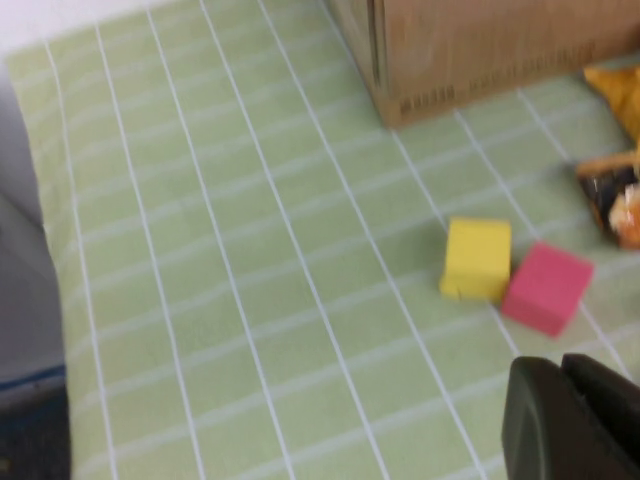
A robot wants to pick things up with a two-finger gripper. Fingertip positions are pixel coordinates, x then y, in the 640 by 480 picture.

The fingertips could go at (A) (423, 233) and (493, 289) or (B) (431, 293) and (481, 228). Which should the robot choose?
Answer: B

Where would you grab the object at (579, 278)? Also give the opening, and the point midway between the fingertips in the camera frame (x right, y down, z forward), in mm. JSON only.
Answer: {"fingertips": [[484, 322], [526, 240]], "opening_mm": 66, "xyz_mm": [120, 20, 386]}

